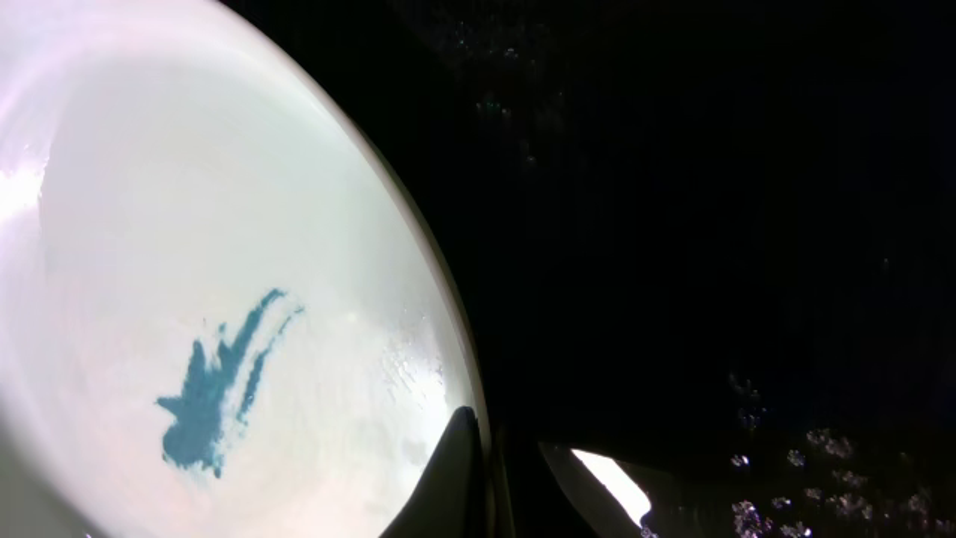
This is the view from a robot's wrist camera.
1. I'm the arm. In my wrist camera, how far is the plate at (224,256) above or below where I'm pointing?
3 cm up
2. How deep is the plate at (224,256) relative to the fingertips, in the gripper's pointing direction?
approximately 3 cm
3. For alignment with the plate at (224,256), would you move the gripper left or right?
left
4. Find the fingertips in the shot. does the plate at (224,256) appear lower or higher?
higher
